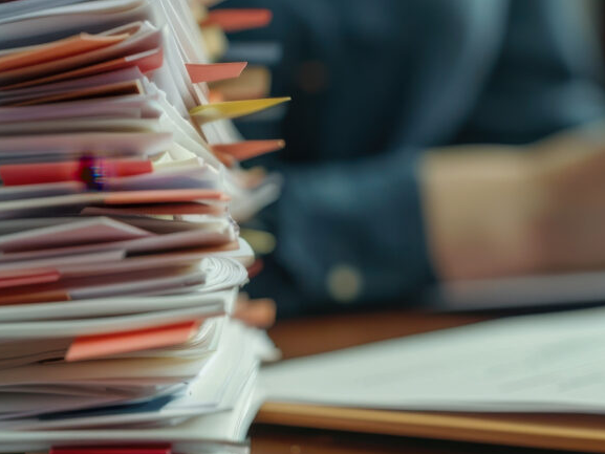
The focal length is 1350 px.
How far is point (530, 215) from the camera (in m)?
0.582
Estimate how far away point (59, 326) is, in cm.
27.4
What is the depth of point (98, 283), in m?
0.278
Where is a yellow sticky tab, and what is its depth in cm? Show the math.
Location: (234, 108)
Endpoints: (192, 115), (290, 100)
Apparent span = sqrt((290 - 192)^2 + (115 - 100)^2) = 99 px
Physical span: about 2.1 cm
Depth = focal length * physical span / apparent span = 1350 * 2.1 / 99 = 28.6 cm
